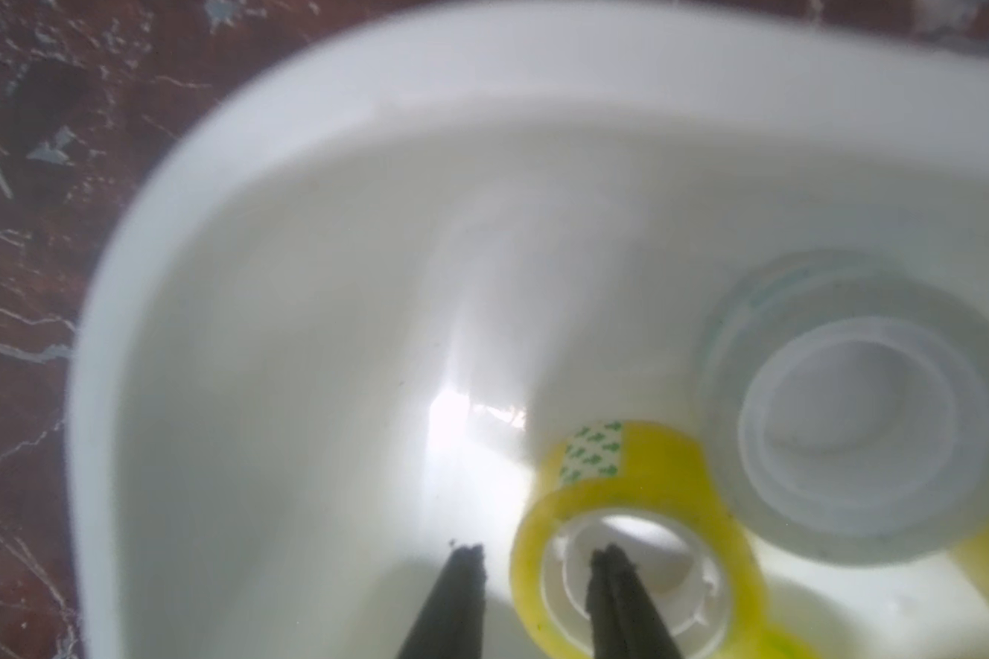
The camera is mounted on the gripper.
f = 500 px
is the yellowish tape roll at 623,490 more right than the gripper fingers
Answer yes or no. yes
